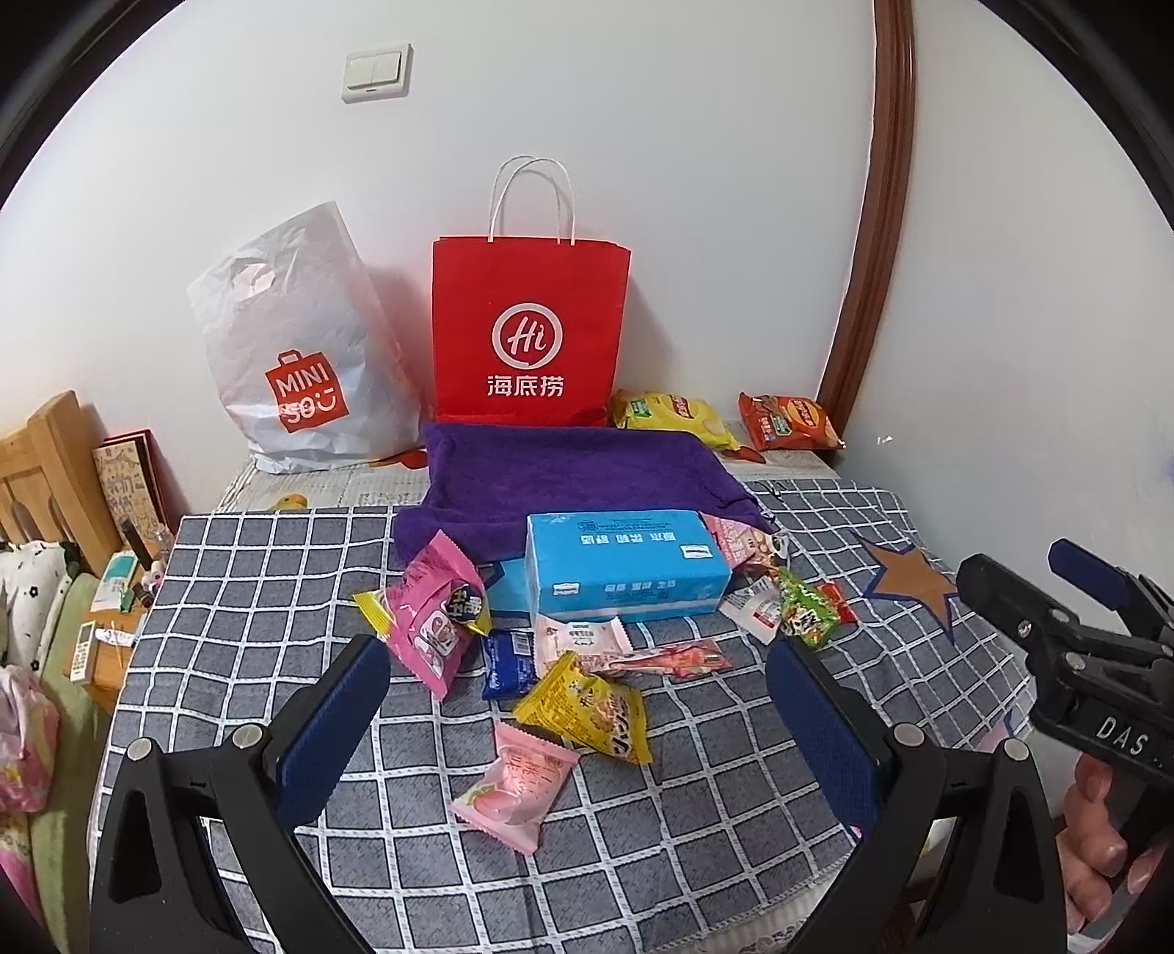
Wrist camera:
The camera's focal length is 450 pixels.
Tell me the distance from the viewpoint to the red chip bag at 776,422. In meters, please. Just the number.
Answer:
0.685
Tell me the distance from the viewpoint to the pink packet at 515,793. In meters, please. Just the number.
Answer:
0.219
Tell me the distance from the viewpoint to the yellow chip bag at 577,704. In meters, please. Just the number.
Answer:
0.249
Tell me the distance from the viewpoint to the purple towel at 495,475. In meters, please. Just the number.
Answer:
0.516
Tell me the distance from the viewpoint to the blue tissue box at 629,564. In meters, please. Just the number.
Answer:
0.337
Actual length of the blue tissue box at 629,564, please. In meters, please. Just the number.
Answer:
0.158
